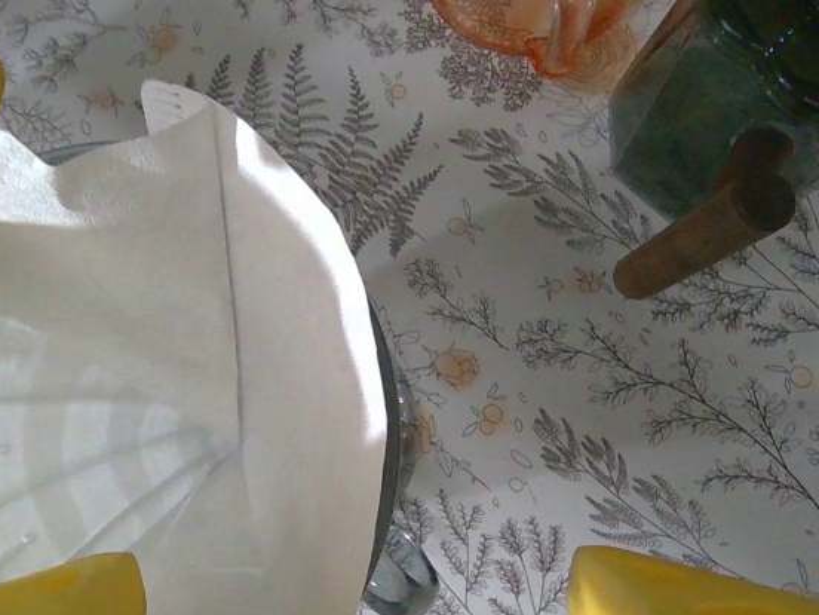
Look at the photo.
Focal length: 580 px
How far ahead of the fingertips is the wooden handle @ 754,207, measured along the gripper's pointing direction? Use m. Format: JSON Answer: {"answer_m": 0.098}
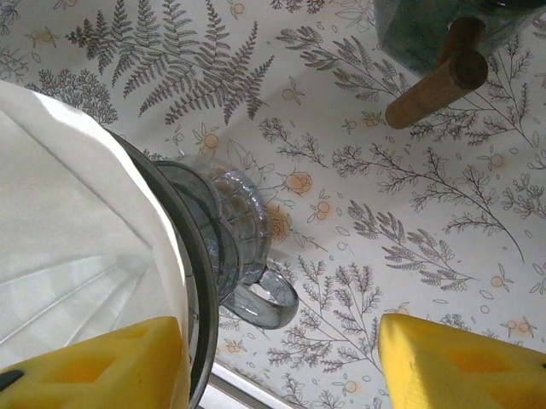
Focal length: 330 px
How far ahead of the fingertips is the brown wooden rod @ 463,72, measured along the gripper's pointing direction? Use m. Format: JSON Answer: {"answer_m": 0.091}
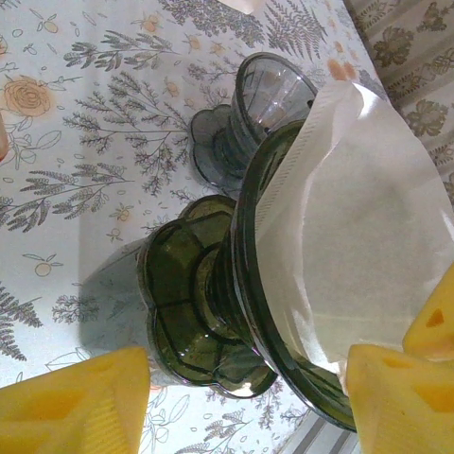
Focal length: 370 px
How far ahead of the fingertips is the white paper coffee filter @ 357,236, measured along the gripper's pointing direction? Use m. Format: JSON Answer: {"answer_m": 0.075}
